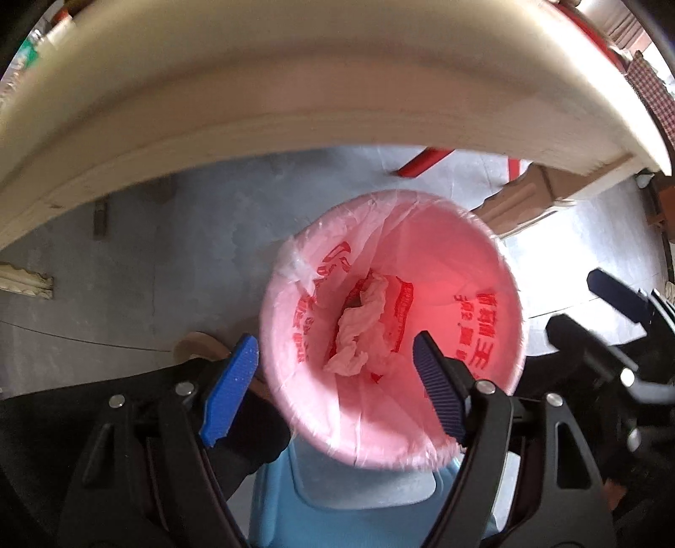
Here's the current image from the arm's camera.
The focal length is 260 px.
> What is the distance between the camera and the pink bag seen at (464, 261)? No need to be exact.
about 270 mm
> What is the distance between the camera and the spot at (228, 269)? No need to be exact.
about 471 mm
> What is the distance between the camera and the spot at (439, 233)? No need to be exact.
about 258 mm
